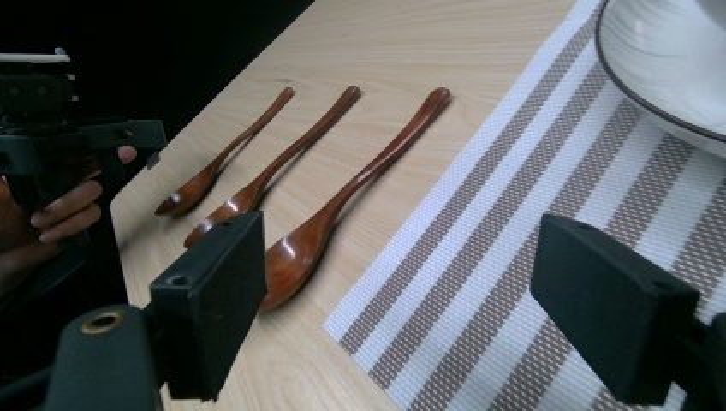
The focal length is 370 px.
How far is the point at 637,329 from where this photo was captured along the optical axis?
61mm

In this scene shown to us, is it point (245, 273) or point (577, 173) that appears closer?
point (245, 273)

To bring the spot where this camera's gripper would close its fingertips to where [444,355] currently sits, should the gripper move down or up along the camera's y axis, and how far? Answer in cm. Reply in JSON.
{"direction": "down", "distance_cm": 5.0}

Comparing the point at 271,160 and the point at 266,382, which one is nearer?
the point at 266,382

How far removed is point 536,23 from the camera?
240mm

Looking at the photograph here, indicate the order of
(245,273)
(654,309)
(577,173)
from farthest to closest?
(577,173)
(245,273)
(654,309)

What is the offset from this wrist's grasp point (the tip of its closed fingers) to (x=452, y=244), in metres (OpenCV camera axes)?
(0.032, 0.011, 0.056)

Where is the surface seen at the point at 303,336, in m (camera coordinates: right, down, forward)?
(-0.029, 0.064, 0.182)

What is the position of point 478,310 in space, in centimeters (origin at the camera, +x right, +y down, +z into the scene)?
(4.5, 4.1, 14.3)

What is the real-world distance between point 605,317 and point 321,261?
0.16 m

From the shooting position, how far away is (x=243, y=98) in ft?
1.62

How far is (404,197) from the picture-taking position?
0.20 metres

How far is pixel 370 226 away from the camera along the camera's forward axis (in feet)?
0.67

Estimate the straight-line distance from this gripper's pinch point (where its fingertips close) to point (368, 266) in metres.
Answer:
0.08

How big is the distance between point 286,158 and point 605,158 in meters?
0.21

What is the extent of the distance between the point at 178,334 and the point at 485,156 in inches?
6.54

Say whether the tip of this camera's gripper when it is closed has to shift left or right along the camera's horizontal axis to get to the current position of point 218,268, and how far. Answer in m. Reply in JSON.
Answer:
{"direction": "left", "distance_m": 0.035}

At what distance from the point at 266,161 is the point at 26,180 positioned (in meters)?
0.20

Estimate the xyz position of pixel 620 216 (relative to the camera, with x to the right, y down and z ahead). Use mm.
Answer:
(95, 4, 136)

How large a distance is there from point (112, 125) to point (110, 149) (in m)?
0.02

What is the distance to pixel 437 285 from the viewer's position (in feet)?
0.52

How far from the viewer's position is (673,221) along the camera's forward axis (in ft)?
0.41

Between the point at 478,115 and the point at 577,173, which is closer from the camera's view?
the point at 577,173

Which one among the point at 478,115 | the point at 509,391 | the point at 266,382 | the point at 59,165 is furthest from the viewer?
the point at 59,165

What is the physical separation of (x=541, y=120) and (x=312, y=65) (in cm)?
30.5

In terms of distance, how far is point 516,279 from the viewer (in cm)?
14.2

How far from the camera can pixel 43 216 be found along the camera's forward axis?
30.8cm
